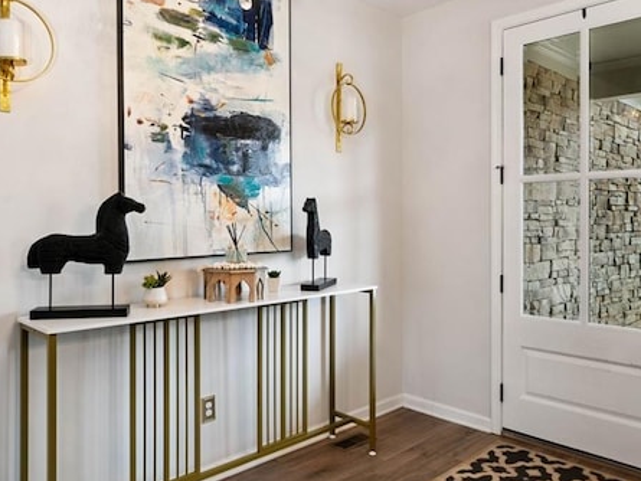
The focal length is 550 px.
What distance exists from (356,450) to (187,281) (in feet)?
4.34

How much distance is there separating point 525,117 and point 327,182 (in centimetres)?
116

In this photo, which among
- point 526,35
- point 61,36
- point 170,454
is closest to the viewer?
point 61,36

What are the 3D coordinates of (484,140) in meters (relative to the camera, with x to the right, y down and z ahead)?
(0.96, -0.59, 3.24)

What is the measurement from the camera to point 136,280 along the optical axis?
7.59 feet

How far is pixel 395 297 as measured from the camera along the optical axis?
12.0ft

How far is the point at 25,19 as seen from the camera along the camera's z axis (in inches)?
78.7

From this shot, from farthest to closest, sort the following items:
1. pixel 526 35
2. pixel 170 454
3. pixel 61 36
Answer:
1. pixel 526 35
2. pixel 170 454
3. pixel 61 36

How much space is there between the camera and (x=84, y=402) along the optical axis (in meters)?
2.19

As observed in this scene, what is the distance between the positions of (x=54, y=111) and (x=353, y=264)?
1.90 metres

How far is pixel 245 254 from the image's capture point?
2.56 meters

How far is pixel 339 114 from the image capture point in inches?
126

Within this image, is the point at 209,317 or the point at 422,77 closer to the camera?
the point at 209,317

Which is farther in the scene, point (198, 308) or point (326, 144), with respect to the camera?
point (326, 144)

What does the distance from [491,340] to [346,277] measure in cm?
92

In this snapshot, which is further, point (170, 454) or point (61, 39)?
point (170, 454)

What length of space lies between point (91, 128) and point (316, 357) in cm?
172

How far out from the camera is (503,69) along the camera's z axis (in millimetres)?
3147

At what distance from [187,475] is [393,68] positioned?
2.69m

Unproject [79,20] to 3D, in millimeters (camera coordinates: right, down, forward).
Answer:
(-966, -882, 2132)

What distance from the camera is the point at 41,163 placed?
2.05 m

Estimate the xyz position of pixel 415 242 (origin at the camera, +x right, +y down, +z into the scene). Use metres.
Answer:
(0.62, 0.01, 3.60)

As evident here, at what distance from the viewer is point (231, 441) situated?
269 centimetres
